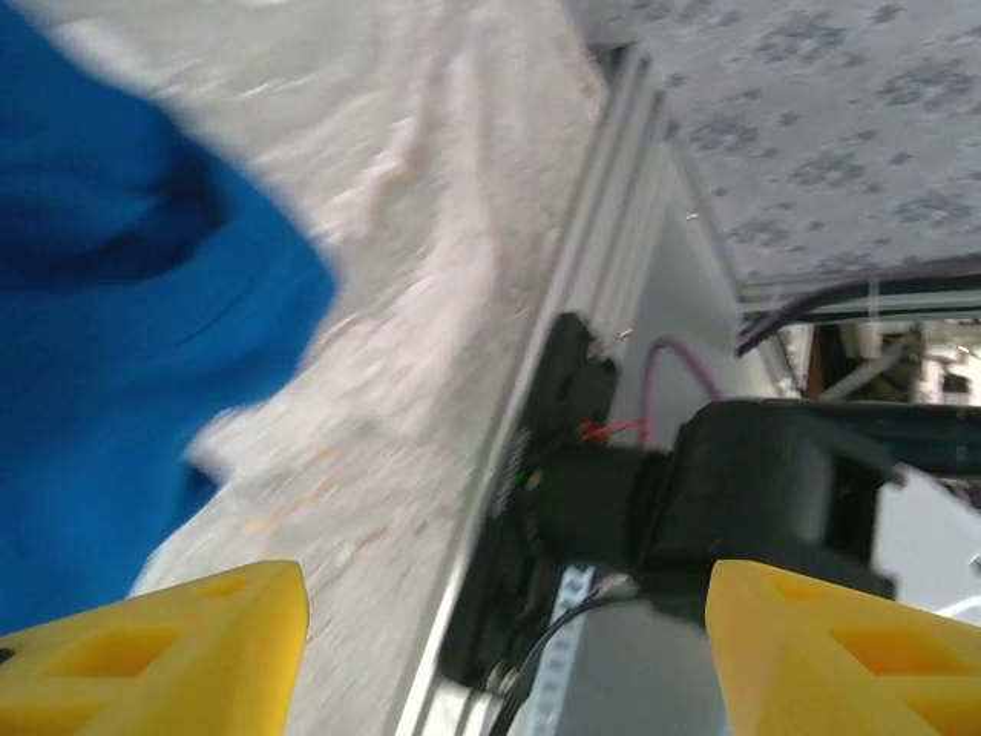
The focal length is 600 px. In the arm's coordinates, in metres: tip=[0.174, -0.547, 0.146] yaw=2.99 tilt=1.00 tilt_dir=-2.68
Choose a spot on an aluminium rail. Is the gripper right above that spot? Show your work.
Aluminium rail: pixel (606, 261)
Going straight down, the gripper lands at: (194, 516)
Error right in the image ≈ 0.261 m
Error up in the image ≈ 0.121 m
Image right, in the arm's axes = (cos(yaw), sin(yaw)) = (cos(2.99), sin(2.99)) = (-0.989, 0.151)
Image up, in the arm's axes = (-sin(yaw), cos(yaw)) = (-0.151, -0.989)
Move = error right * image right + error up * image up = 0.261 * (-0.989, 0.151) + 0.121 * (-0.151, -0.989) = (-0.276, -0.080) m
Target = tip + move = (0.174, -0.547) + (-0.276, -0.080) = (-0.102, -0.627) m
Length of the move = sqrt((-0.276)^2 + (-0.080)^2) = 0.287 m
Lined up (within 0.02 m)? 0.287 >= 0.02, so no
